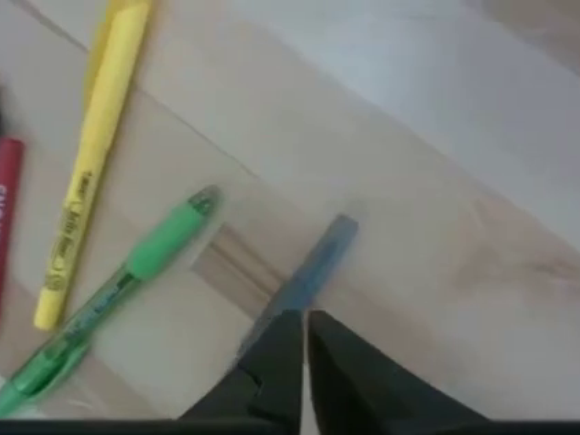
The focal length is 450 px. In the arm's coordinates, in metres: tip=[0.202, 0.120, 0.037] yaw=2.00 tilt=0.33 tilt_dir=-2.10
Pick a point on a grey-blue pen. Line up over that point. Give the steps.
Grey-blue pen: pixel (304, 280)
Where the gripper would land: (319, 288)
Gap right in the image ≈ -0.005 m
Gap up in the image ≈ 0.002 m
Image right, in the arm's axes = (cos(yaw), sin(yaw)) = (cos(2.00), sin(2.00)) = (-0.416, 0.909)
Image up, in the arm's axes = (-sin(yaw), cos(yaw)) = (-0.909, -0.416)
Move = gap right * image right + gap up * image up = -0.005 * (-0.416, 0.909) + 0.002 * (-0.909, -0.416) = (0.000, -0.005) m
Target = tip + move = (0.202, 0.120) + (0.000, -0.005) = (0.202, 0.115) m
Distance to move = sqrt(0.000^2 + (-0.005)^2) = 0.005 m
Lined up before the move (within 0.02 m)? 0.005 < 0.02, so yes
